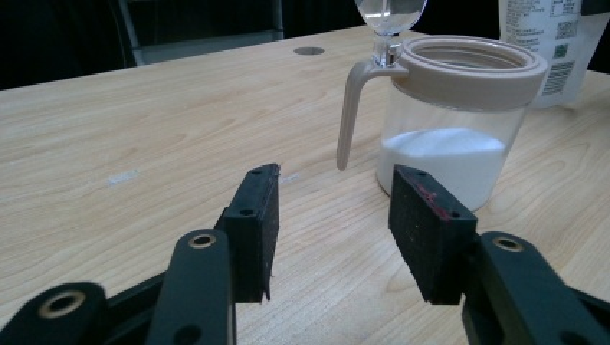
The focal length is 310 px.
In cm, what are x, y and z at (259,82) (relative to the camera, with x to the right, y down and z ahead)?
(-5.7, -11.3, 39.1)

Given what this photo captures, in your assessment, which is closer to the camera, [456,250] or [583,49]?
[456,250]

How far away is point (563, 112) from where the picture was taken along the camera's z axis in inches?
12.74

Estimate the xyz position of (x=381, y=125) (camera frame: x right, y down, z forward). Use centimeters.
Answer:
(7.4, -4.6, 30.1)

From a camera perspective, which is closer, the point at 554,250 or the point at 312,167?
the point at 554,250

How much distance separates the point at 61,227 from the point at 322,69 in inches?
13.58

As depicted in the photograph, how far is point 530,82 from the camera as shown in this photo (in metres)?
0.151

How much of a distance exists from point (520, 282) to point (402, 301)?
0.359 feet

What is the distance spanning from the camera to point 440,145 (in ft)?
0.575

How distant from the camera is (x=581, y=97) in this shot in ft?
1.173

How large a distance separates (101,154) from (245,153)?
4.80 inches

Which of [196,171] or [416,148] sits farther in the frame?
[196,171]

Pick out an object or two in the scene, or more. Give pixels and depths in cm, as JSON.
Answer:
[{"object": "pouch", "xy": [547, 43], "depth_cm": 28.8}, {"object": "jar", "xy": [456, 122], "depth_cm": 16.4}]

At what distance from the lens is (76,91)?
371 millimetres

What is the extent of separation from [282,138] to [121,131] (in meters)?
0.154

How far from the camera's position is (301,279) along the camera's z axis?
165 mm

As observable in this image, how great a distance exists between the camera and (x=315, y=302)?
154mm

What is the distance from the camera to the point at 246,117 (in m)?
0.317
